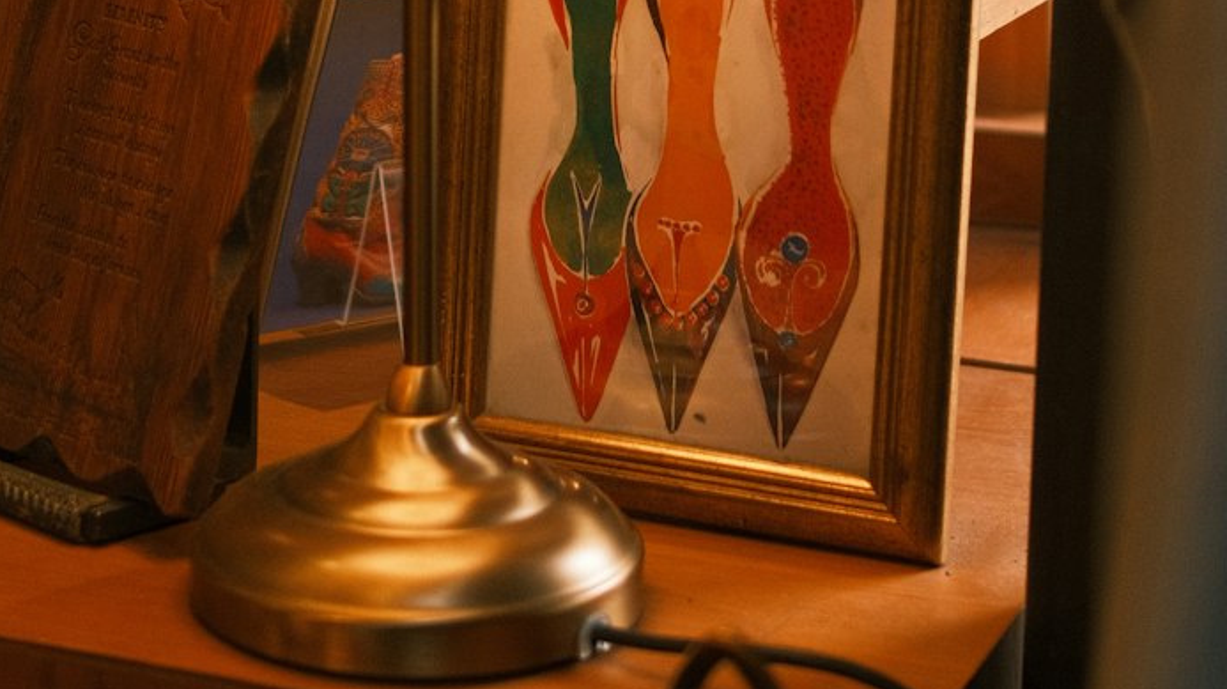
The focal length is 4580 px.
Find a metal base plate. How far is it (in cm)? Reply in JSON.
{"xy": [413, 555], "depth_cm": 140.6}
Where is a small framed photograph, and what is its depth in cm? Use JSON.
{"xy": [712, 154], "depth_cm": 152.7}
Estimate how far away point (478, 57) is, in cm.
157.4
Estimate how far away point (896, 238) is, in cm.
149.1
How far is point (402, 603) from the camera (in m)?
1.396
